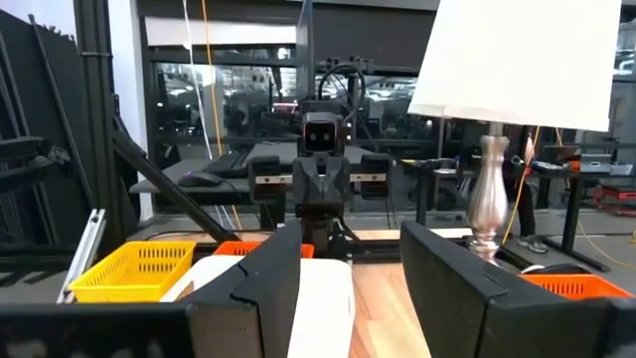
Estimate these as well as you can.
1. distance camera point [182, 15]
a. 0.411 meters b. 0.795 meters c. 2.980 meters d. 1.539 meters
c
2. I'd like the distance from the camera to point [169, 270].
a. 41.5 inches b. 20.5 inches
b
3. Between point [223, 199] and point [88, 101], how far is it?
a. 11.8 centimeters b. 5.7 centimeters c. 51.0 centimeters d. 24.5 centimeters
c
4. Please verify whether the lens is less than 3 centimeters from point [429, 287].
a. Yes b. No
b
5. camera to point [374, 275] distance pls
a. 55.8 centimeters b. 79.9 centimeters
a
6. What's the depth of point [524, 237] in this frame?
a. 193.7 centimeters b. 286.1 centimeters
b
